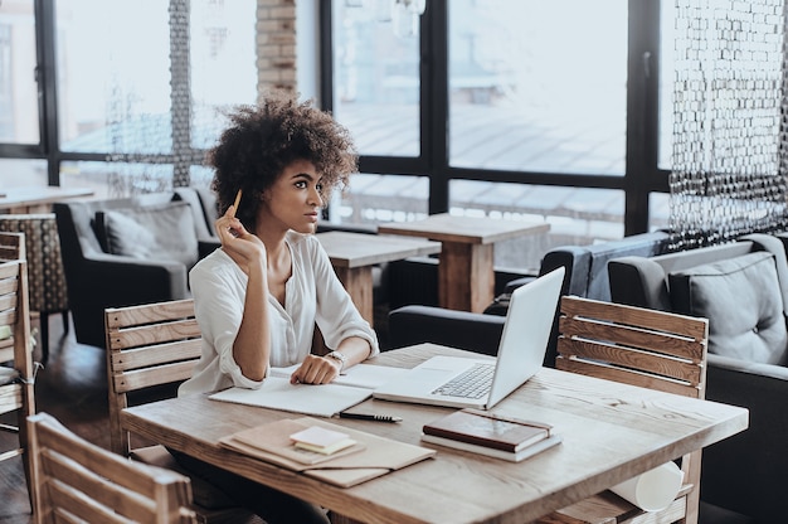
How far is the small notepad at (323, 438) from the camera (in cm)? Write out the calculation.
Edge pixels: (293, 433), (352, 446)
Real size ≈ 10.4 cm
Size in pixels = √((352 − 293)² + (446 − 433)²) = 60 px
Focal length ≈ 1140 px
Depth = focal length × real size / size in pixels = 1140 × 10.4 / 60 = 197.6 cm
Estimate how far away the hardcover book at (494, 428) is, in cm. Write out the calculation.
Edge pixels: (432, 420), (539, 441)
Real size ≈ 19.6 cm
Size in pixels = √((539 − 432)² + (441 − 420)²) = 109 px
Depth = focal length × real size / size in pixels = 1140 × 19.6 / 109 = 205.0 cm
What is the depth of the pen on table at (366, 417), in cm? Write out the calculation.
Edge pixels: (338, 414), (401, 421)
Real size ≈ 12.1 cm
Size in pixels = √((401 − 338)² + (421 − 414)²) = 63 px
Depth = focal length × real size / size in pixels = 1140 × 12.1 / 63 = 219.0 cm
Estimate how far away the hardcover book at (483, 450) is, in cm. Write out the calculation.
Edge pixels: (421, 440), (562, 440)
Real size ≈ 24.5 cm
Size in pixels = 562 − 421 = 141 px
Depth = focal length × real size / size in pixels = 1140 × 24.5 / 141 = 198.1 cm
